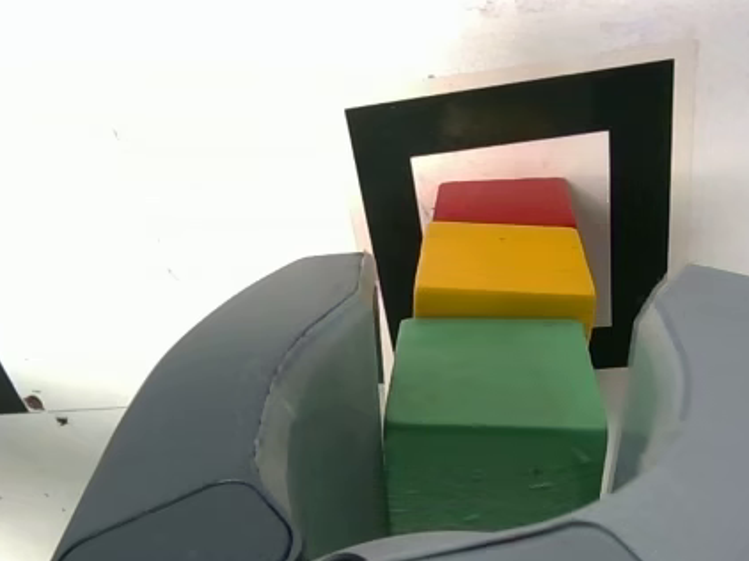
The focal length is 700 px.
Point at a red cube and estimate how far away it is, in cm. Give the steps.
Position in the image: (512, 199)
Edges: (438, 196), (571, 203)
Size in pixels = √((571 - 438)² + (203 - 196)²) = 133 px
Physical size ≈ 4.1 cm
Distance = focal length · physical size / size in pixels = 700 · 4.1 / 133 = 21.6 cm
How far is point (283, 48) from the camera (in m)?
0.210
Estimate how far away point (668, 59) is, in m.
0.196
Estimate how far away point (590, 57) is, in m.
0.199
